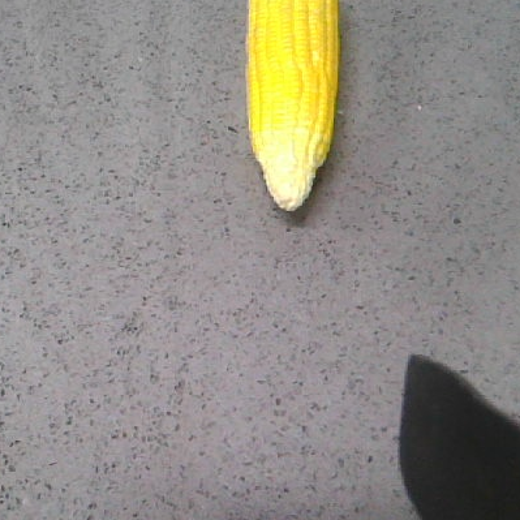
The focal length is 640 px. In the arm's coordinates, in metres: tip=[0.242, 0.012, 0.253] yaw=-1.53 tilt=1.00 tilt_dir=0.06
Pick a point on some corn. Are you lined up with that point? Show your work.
Corn: at (292, 3)
Going straight down, the gripper lands: below the image
Gap right in the image ≈ 0.050 m
Gap up in the image ≈ 0.274 m
Image right, in the arm's axes = (cos(yaw), sin(yaw)) = (cos(-1.53), sin(-1.53)) = (0.041, -0.999)
Image up, in the arm's axes = (-sin(yaw), cos(yaw)) = (0.999, 0.041)
Move = gap right × image right + gap up × image up = 0.050 × (0.041, -0.999) + 0.274 × (0.999, 0.041) = (0.276, -0.039) m
New position = tip + move = (0.242, 0.012) + (0.276, -0.039) = (0.518, -0.027) m
Distance to move = √(0.276² + (-0.039)²) = 0.279 m
Lined up (within 0.02 m)? 0.279 ≥ 0.02, so no
